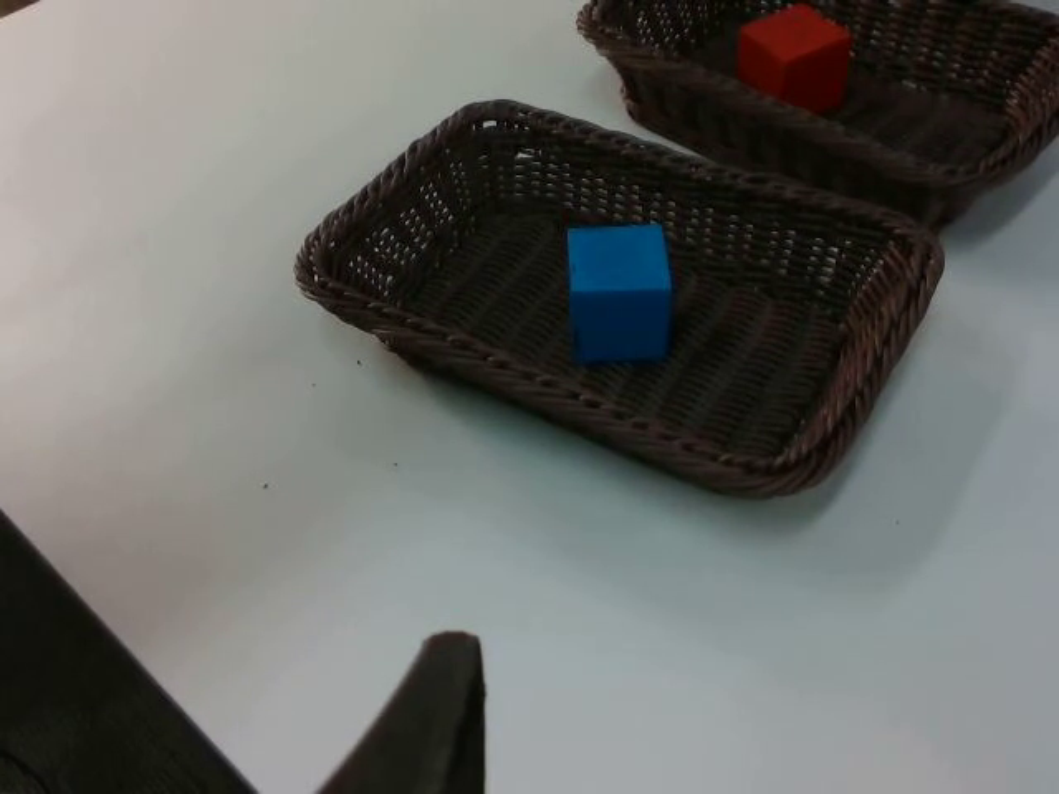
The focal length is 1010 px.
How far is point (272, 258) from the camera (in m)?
0.621
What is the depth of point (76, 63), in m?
0.795
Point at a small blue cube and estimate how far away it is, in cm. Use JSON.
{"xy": [619, 263], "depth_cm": 50.0}
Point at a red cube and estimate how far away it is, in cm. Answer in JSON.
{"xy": [791, 50], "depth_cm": 61.3}
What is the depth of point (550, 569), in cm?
45.9
